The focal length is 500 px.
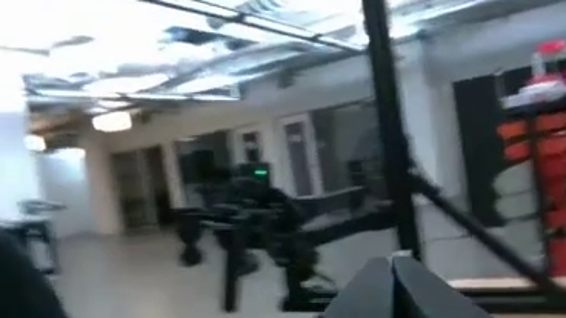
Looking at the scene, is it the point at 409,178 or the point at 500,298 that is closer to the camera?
the point at 500,298

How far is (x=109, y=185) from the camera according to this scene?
4.949m

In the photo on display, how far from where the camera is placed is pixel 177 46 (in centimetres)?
470.7

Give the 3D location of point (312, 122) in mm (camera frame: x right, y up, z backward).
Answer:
(291, 336, -4629)

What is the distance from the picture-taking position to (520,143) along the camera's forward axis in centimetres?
271.9

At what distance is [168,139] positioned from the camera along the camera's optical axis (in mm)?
4868

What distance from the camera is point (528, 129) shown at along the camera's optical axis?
8.771 ft

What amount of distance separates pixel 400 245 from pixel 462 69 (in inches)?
141.83

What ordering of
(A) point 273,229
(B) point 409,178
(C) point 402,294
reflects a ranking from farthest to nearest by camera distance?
(A) point 273,229 → (B) point 409,178 → (C) point 402,294

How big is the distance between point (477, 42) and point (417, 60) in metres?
0.507

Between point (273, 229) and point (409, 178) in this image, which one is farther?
point (273, 229)

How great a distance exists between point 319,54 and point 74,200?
263.6 cm

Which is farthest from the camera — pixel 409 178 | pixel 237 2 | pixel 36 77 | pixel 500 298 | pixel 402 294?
pixel 36 77

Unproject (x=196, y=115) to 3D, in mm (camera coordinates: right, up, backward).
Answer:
(-796, 396, -4827)

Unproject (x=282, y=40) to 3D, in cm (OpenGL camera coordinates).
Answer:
(1.0, 107.3, -463.9)

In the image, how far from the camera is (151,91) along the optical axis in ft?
15.911

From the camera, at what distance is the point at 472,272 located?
0.869 m

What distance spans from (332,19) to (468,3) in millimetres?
1172

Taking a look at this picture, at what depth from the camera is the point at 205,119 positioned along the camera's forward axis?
4816mm

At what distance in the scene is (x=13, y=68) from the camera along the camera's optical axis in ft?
14.891

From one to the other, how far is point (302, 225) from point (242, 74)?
3939mm

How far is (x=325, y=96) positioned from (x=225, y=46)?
1.026 meters
